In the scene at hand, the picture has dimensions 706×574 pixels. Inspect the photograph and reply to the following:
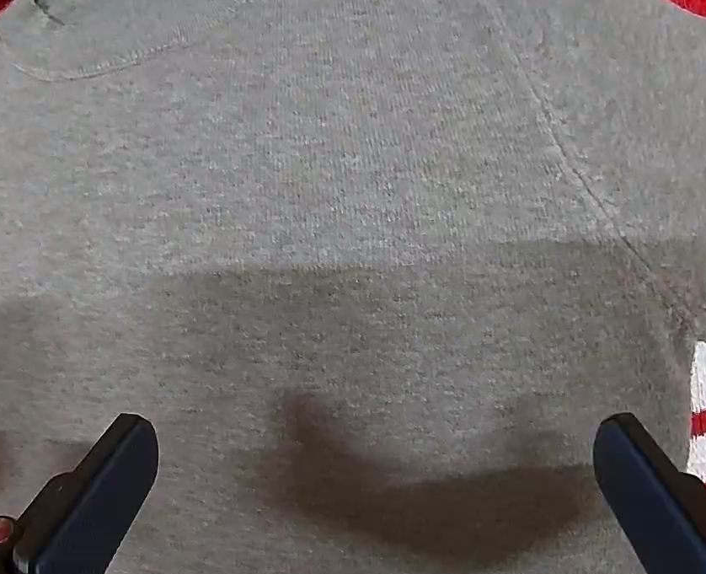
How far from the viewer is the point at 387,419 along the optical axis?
0.165m

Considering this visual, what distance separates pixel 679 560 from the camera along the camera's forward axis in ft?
0.222

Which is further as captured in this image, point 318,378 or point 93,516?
point 318,378

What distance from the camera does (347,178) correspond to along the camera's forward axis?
172mm

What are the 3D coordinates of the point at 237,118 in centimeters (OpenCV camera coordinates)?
(-4.3, -6.2, 18.3)

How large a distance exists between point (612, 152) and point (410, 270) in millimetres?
86

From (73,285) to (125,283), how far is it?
0.079 ft

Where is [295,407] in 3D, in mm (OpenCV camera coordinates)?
(-19, 40, 168)

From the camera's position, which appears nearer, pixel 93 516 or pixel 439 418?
pixel 93 516

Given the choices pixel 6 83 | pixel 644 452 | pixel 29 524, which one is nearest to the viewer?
pixel 29 524

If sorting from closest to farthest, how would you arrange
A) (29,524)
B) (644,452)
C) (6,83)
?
(29,524)
(644,452)
(6,83)

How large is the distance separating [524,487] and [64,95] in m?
0.247

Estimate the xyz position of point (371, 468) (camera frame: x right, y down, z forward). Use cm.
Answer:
(0.6, 5.9, 16.4)

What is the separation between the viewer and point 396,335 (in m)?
0.163

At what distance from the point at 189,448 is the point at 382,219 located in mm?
104

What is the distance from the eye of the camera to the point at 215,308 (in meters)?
0.169

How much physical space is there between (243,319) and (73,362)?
0.073m

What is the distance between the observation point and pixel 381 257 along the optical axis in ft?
0.544

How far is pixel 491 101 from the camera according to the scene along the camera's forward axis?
172mm

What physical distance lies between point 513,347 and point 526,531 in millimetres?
65

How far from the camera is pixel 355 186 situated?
0.562 ft

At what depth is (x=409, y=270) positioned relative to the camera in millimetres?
165

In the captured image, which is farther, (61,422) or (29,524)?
(61,422)
